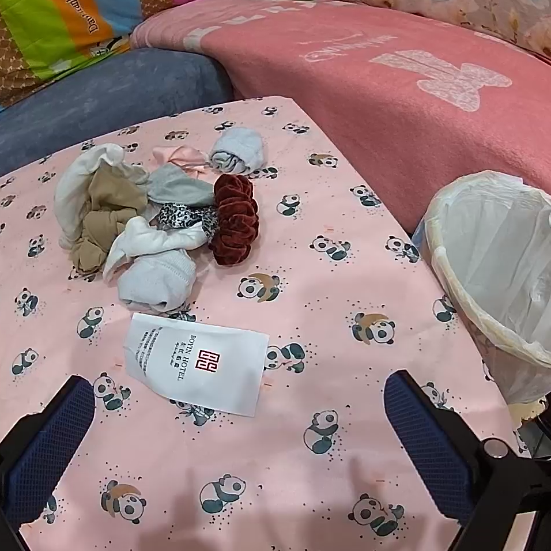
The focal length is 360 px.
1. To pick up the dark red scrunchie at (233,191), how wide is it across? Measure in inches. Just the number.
1.3
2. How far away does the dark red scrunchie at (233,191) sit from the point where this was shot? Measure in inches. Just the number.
11.7
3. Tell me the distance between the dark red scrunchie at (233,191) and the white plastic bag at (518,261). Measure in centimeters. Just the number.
39.5
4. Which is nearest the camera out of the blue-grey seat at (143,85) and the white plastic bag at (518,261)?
white plastic bag
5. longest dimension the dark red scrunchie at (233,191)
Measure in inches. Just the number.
3.2
